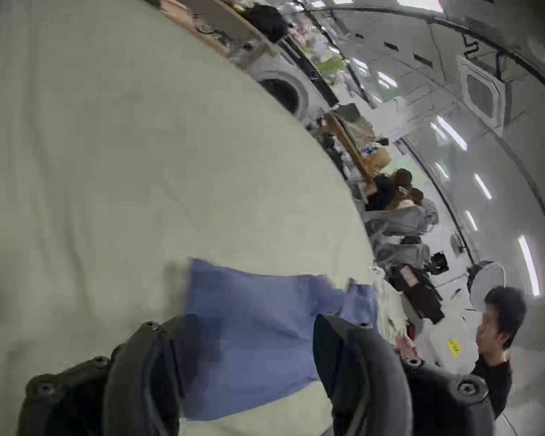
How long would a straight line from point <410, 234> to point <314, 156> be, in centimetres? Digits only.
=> 119
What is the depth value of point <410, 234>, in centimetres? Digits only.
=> 141
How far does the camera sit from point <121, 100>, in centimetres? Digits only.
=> 16
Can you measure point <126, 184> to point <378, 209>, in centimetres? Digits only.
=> 176
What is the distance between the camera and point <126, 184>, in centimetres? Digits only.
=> 14
